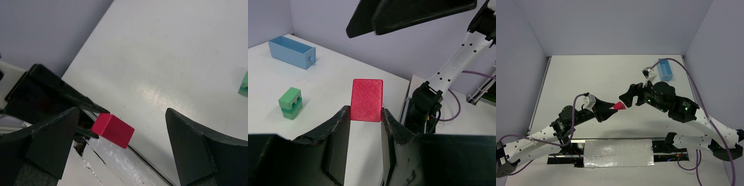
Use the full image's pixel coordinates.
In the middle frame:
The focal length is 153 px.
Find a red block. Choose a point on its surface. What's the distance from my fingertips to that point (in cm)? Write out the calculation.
Where the fingertips would meet: pixel (365, 111), depth ≈ 14.9 cm
Red block: pixel (367, 100), depth ≈ 14.6 cm
Forward = object depth − fingertip depth = 14.6 − 14.9 = -0.3 cm
Right of the fingertips ≈ 0.1 cm
Down from the fingertips ≈ -1.1 cm
Total distance = √(forward² + right² + down²) = √((-0.3)² + 0.1² + (-1.1)²) = 1.1 cm
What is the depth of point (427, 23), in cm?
61.9
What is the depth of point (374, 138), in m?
0.46
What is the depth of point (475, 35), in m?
0.40
